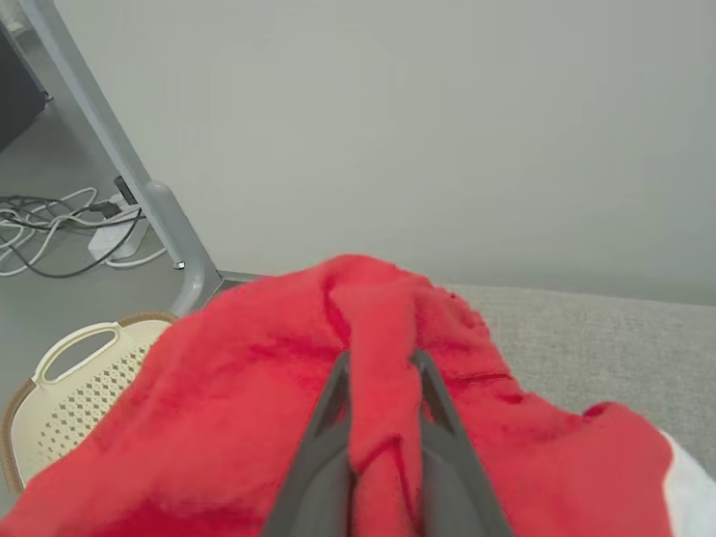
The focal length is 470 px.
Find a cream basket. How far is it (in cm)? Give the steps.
Position in the image: (56, 411)
Edges: (3, 473), (129, 317)
Size in pixels = √((129 - 3)² + (473 - 317)²) = 201 px
Actual size ≈ 23.1 cm
Depth = focal length × actual size / size in pixels = 470 × 23.1 / 201 = 54.0 cm
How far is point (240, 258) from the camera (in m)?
0.75
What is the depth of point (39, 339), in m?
0.89
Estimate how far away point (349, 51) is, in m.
0.44
